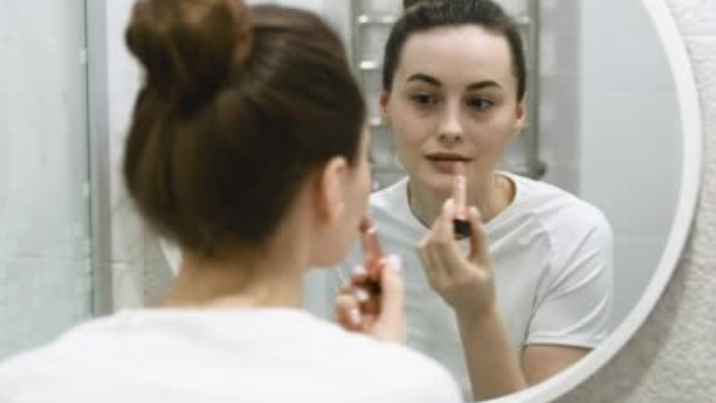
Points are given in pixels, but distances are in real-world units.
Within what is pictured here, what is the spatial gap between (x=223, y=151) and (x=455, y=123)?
1.90ft

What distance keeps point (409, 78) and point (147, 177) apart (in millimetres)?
579

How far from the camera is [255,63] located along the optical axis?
81 centimetres

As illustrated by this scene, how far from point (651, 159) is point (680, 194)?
45mm

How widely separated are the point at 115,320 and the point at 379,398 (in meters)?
0.18

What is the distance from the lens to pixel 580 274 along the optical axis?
4.39ft

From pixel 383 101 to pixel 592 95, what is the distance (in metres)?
0.23

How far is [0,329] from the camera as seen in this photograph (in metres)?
1.39

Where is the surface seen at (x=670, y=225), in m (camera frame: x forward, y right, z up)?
(1.29, 0.32, -0.02)

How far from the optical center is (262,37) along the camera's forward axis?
82cm

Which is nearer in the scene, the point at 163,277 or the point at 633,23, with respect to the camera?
the point at 633,23

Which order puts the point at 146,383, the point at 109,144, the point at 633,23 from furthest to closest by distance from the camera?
the point at 109,144 > the point at 633,23 > the point at 146,383

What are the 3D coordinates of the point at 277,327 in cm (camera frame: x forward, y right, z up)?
(80, -5, -8)

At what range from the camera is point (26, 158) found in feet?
4.64

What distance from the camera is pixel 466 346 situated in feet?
4.54

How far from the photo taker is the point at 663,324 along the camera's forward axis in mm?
1312

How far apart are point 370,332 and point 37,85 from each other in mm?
599

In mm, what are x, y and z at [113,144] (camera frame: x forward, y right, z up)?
(1518, -296, 69)

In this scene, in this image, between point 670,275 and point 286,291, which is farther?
point 670,275

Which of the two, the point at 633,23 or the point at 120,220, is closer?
the point at 633,23

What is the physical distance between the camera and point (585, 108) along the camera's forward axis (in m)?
1.30

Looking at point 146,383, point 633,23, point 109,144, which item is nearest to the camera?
point 146,383

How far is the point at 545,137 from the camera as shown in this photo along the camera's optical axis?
1317mm
